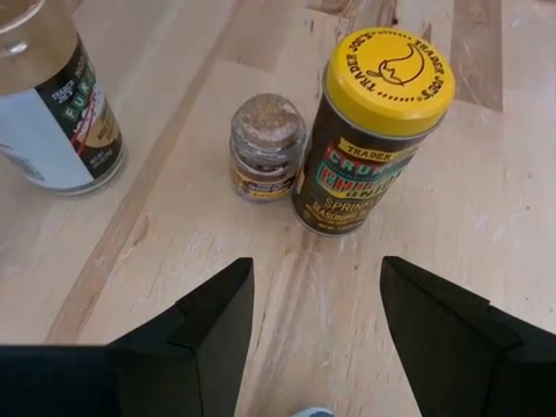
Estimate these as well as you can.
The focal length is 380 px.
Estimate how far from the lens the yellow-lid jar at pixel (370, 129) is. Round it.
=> 0.14 m
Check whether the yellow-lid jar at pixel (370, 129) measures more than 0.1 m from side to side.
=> No
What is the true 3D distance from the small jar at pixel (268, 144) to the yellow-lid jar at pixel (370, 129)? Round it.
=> 0.06 m
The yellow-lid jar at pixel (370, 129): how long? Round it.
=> 0.11 m
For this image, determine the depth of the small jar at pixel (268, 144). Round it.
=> 0.19 m
